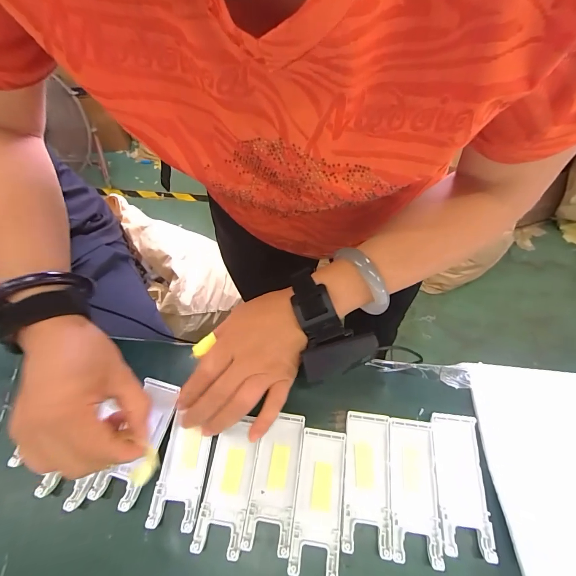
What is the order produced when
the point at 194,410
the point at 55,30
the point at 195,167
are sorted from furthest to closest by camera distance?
1. the point at 194,410
2. the point at 195,167
3. the point at 55,30

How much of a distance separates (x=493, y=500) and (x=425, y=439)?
0.213 feet

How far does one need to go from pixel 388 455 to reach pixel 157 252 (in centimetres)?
63.3

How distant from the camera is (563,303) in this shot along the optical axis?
1.17 m

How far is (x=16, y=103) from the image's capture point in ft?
0.92

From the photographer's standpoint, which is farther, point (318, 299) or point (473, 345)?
point (473, 345)

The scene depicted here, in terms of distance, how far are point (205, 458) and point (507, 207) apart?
0.34 metres

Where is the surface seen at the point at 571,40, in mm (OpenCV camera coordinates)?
(117, -102, 137)

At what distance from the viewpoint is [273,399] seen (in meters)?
0.29

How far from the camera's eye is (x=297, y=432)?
1.028ft

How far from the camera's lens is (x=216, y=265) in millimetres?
881

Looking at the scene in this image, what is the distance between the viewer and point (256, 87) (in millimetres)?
194

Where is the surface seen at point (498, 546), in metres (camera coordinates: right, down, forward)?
(0.166, 0.204, 0.263)

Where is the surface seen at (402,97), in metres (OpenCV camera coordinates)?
(0.064, -0.106, 0.186)

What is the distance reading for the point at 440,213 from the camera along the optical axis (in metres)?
0.28

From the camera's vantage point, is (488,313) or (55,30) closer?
(55,30)

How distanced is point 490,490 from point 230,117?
1.168ft

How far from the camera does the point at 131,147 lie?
5.408ft

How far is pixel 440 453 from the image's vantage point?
29.9 cm

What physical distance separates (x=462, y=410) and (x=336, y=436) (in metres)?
0.12

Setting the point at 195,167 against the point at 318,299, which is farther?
the point at 318,299

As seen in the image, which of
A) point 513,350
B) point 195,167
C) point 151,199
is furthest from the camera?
point 151,199

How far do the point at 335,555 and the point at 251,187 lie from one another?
0.984 feet
